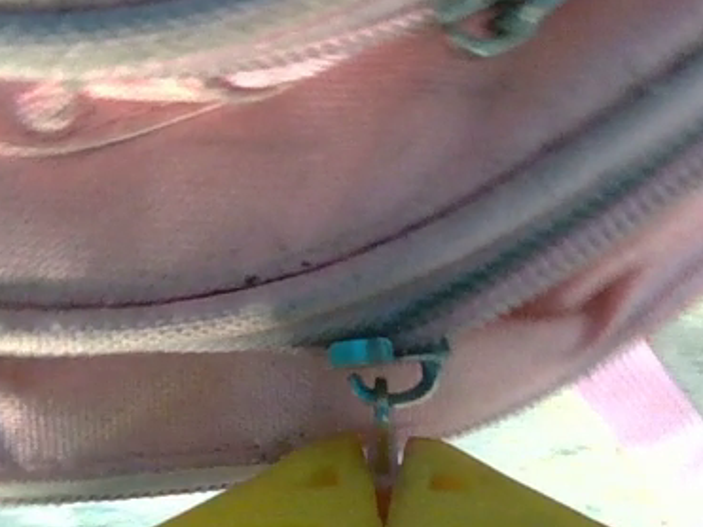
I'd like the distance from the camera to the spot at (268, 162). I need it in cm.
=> The camera is 10.1 cm from the spot at (268, 162).
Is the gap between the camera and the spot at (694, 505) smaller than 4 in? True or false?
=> false
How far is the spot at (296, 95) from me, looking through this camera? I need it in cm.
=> It's about 10.2 cm away.
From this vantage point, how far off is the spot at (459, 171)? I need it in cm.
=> The camera is 10.1 cm from the spot at (459, 171).
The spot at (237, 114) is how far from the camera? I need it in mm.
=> Estimated at 102 mm.
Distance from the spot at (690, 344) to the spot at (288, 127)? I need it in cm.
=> roughly 16.2 cm
